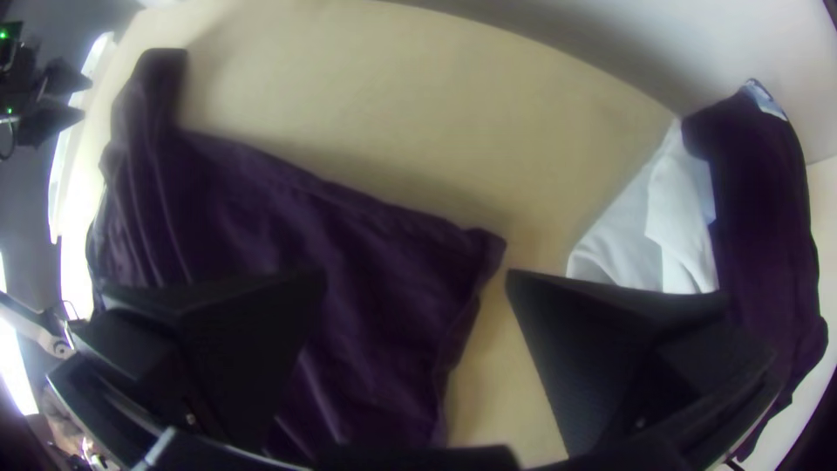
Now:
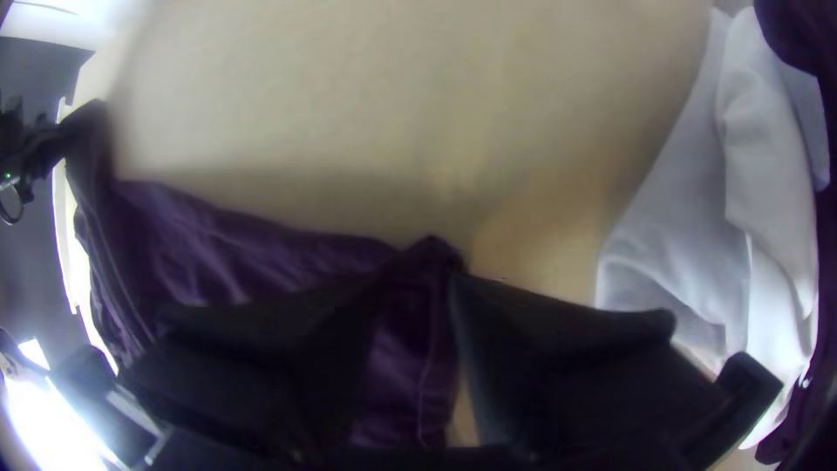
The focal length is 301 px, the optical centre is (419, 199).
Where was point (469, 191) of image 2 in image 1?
[502, 203]
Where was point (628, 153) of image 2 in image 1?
[593, 199]
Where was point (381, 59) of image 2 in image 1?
[465, 115]
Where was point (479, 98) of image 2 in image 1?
[516, 153]
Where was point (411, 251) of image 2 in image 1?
[465, 230]
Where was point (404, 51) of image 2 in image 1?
[480, 114]
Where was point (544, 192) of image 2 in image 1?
[543, 212]
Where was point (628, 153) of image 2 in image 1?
[593, 200]
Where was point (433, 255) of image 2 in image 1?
[476, 235]
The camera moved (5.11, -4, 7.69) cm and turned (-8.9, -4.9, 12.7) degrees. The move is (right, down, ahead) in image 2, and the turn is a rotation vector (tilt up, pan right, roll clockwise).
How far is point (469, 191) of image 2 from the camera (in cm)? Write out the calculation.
Same point in image 1: (502, 203)
Lens distortion: small
With the camera's turn undone = (502, 203) rotated by (8.9, 4.9, -12.7) degrees = (525, 134)
Disparity in y = 134 - 191 = -57 px
Pixels from centre = 134 - 199 = -65 px
Depth = (focal length × move down - pixels from centre × move ahead) / disparity = (301 × (-4) - (-65) × 7.69) / (-57) = (-1204 - (-499.85)) / (-57) = -704.15 / (-57) = 12.4 cm
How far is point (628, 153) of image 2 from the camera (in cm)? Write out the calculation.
Same point in image 1: (593, 200)
Lens distortion: too large to triangulate
Depth ≈ 10.5 cm
